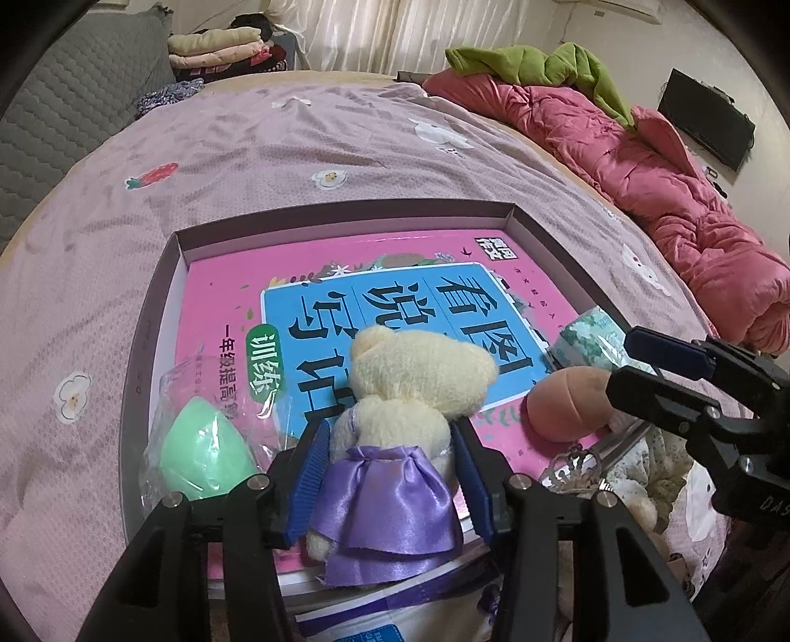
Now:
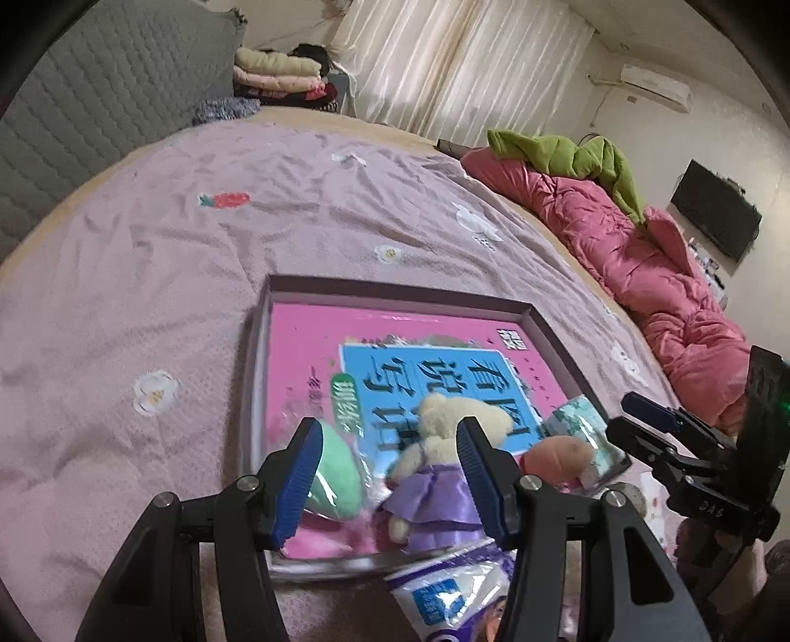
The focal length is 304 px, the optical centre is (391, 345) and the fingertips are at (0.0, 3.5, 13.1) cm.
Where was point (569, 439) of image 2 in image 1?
[586, 371]
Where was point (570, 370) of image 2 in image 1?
[577, 278]
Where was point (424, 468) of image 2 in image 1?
[352, 451]
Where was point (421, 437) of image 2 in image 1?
[356, 398]
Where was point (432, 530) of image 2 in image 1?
[357, 558]
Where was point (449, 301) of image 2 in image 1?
[405, 212]
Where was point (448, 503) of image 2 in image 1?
[381, 521]
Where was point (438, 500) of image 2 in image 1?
[366, 512]
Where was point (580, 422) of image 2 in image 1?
[600, 343]
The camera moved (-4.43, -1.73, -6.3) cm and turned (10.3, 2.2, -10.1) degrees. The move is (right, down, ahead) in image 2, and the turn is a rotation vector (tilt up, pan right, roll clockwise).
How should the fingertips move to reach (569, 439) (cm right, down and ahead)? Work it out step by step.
Match in image 1: (586, 371)
Lens distortion: too large to triangulate
Depth by eye ≈ 19.1 cm
Right of the camera ≈ 13.2 cm
Down from the camera ≈ 7.0 cm
From the fingertips = (right, down, depth) − fingertips = (13.2, 7.0, 19.1) − (0.0, 3.5, 13.1) = (13.2, 3.5, 6.0) cm
Between the fingers? no
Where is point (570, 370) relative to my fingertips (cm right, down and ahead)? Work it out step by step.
Match in image 1: (577, 278)
Lens distortion: too large to triangulate
Depth by eye ≈ 28.5 cm
Right of the camera ≈ 19.2 cm
Down from the camera ≈ 2.6 cm
From the fingertips = (right, down, depth) − fingertips = (19.2, 2.6, 28.5) − (0.0, 3.5, 13.1) = (19.2, -0.9, 15.4) cm
Between the fingers? no
